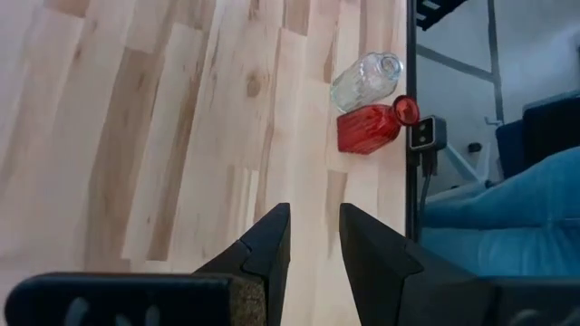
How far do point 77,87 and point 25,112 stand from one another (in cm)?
5.2

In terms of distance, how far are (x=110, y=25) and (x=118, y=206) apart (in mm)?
206

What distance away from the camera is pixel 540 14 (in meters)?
2.323

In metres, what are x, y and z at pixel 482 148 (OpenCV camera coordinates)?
(1.080, -0.094, 1.648)

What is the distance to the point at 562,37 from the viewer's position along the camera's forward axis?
2370 millimetres

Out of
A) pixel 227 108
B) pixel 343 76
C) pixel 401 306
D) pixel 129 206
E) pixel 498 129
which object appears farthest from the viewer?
pixel 498 129

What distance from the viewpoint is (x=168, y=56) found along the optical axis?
13.73 inches

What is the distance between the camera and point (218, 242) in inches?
13.08

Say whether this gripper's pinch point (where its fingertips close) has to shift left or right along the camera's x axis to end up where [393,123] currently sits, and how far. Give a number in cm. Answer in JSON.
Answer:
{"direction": "right", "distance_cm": 10.8}

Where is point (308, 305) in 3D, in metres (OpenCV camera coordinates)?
(0.021, 0.171, 0.357)

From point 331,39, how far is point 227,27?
0.511ft

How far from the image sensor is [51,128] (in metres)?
0.293

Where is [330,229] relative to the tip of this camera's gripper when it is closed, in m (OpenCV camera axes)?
(0.040, 0.065, 0.276)

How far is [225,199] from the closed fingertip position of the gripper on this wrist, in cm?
25.0

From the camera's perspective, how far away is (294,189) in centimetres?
37.7

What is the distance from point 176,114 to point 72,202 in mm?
137

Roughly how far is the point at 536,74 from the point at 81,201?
9.225 feet

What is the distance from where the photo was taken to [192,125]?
0.345 m

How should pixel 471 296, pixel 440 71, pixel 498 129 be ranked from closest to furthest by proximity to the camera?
pixel 471 296 → pixel 498 129 → pixel 440 71

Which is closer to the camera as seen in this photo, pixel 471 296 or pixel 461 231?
pixel 471 296

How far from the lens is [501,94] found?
1.925m

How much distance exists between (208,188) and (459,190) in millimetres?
1447

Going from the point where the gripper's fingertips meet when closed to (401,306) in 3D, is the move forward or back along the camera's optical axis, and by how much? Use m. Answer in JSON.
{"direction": "back", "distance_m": 0.048}

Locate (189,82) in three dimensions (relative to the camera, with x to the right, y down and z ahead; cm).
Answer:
(-12.3, -10.0, 35.3)

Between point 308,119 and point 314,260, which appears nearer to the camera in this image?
point 314,260

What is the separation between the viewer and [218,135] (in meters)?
0.354

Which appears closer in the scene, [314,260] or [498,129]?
[314,260]
